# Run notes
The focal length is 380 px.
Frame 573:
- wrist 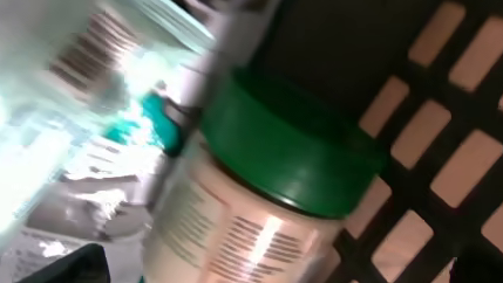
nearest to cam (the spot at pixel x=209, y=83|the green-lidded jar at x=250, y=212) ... green-lidded jar at x=250, y=212
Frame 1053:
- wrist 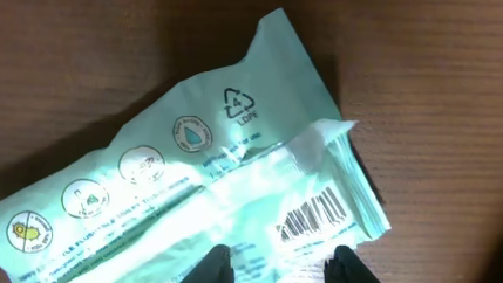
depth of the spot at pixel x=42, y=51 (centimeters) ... 12.6
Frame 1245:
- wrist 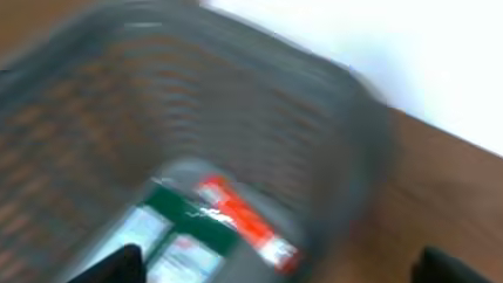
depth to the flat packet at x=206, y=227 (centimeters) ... 49.0
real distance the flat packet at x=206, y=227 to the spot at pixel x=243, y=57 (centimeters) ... 24.1
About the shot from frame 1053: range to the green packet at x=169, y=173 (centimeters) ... 11.8
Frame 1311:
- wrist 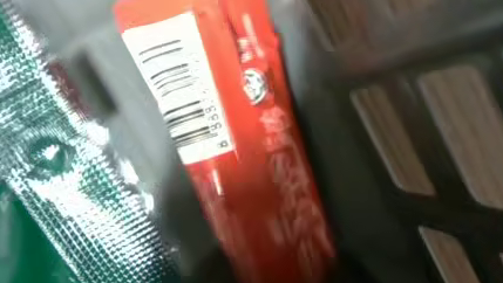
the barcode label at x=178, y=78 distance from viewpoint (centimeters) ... 8.0
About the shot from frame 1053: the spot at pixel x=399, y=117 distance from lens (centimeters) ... 13.4
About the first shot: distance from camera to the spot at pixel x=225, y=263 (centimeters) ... 12.4
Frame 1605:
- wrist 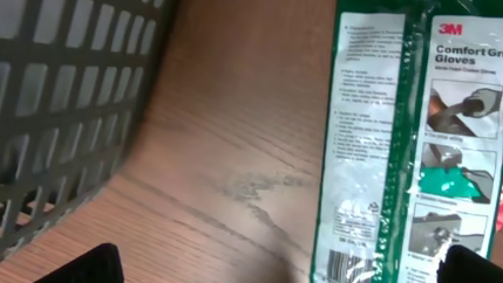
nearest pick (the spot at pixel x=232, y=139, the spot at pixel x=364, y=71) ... spot at pixel x=364, y=71
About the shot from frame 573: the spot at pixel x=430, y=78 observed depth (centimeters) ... 14.1
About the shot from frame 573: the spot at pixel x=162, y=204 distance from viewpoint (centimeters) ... 14.3
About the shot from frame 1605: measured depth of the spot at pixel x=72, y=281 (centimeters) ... 7.9
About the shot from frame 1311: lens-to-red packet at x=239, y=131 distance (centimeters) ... 8.2
